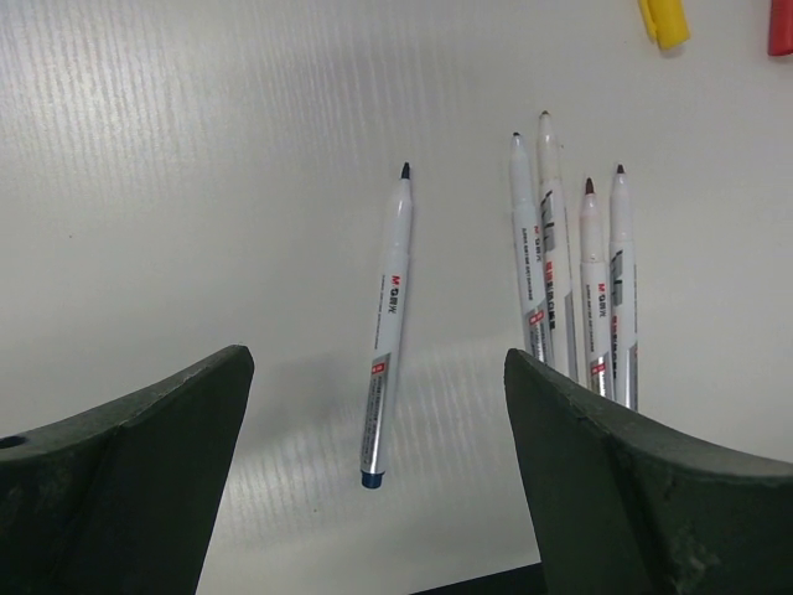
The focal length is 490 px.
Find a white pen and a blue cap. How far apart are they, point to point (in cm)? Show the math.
White pen: pixel (384, 372), depth ≈ 20.1 cm
Blue cap: pixel (369, 480), depth ≈ 20.5 cm
Difference in the image plane ≈ 4.7 cm
Depth difference = 20.5 − 20.1 = 0.4 cm
Distance = √(difference in the image plane² + depth difference²) = √(4.7² + 0.4²) = 4.7 cm
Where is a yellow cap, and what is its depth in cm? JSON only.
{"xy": [675, 34], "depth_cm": 20.2}
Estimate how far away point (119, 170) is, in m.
0.178
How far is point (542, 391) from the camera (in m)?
0.116
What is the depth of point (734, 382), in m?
0.238
